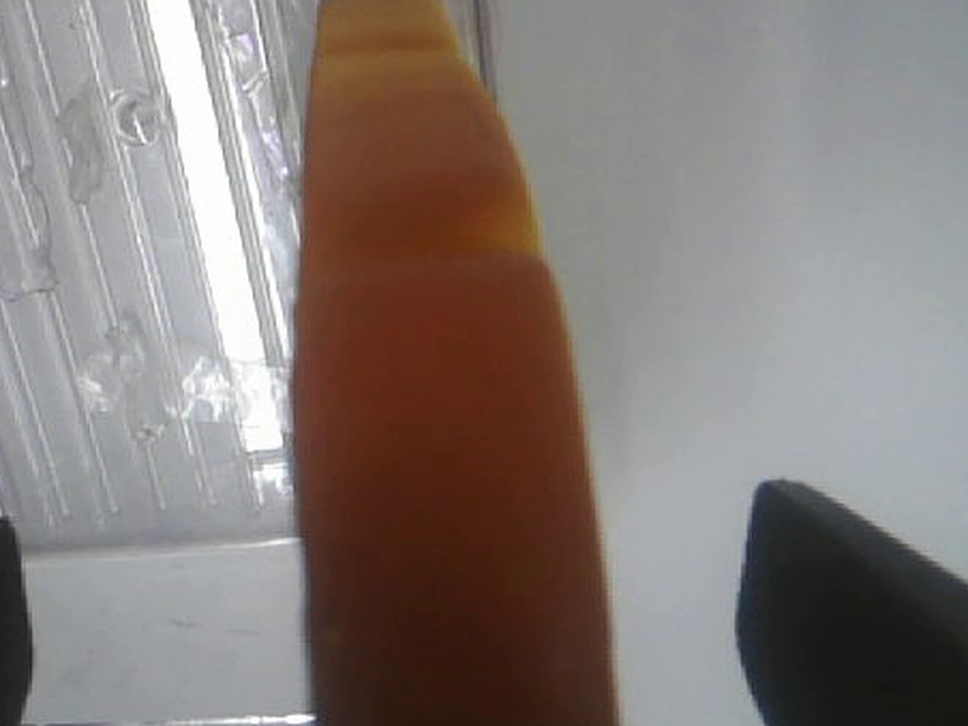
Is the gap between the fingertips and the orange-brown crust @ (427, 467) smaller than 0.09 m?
Yes
